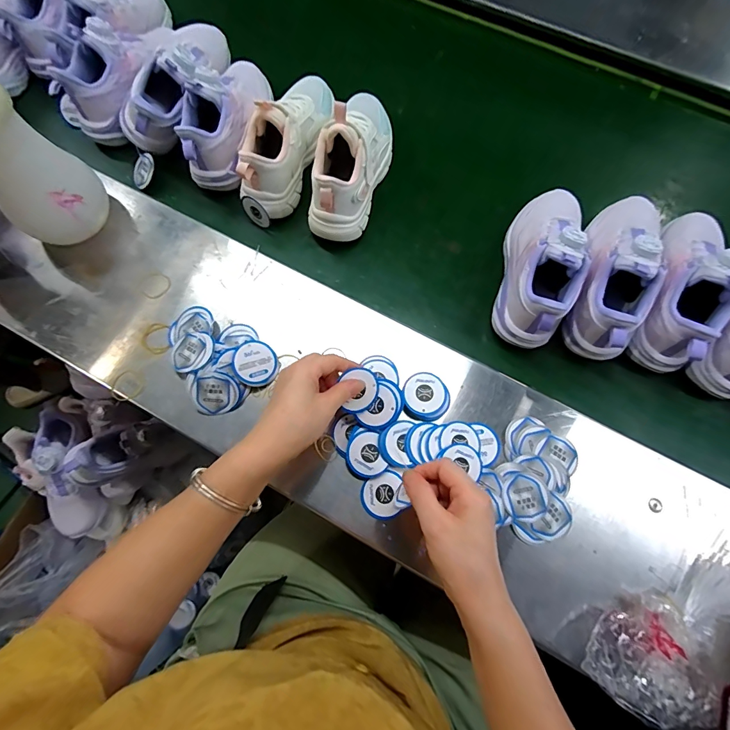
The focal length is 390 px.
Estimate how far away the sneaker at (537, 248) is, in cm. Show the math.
Edge pixels: (557, 189), (530, 349)
Physical size across the view ≈ 19.5 cm
Size in pixels = √((557 - 530)² + (349 - 189)²) = 162 px
Depth = focal length × physical size / size in pixels = 390 × 19.5 / 162 = 46.9 cm
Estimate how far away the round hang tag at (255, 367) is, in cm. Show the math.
Edge pixels: (255, 340), (255, 388)
Physical size across the view ≈ 5.5 cm
Size in pixels = 388 - 340 = 48 px
Depth = focal length × physical size / size in pixels = 390 × 5.5 / 48 = 44.7 cm
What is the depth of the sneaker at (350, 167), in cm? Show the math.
Edge pixels: (367, 92), (332, 241)
Physical size across the view ≈ 20.5 cm
Size in pixels = √((367 - 332)² + (241 - 92)²) = 153 px
Depth = focal length × physical size / size in pixels = 390 × 20.5 / 153 = 52.3 cm
